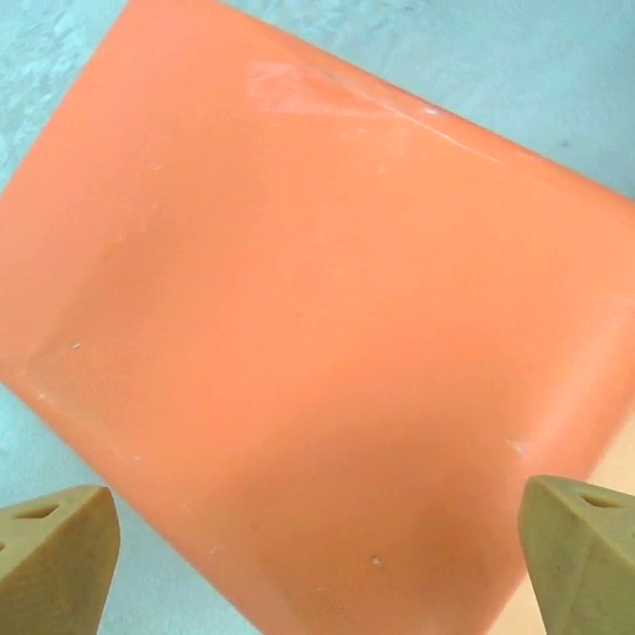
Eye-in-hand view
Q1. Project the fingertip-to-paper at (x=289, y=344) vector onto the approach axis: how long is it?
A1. ~5.7 cm.

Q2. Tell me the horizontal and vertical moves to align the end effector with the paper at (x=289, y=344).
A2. Left by 0.7 cm, up by 0.1 cm.

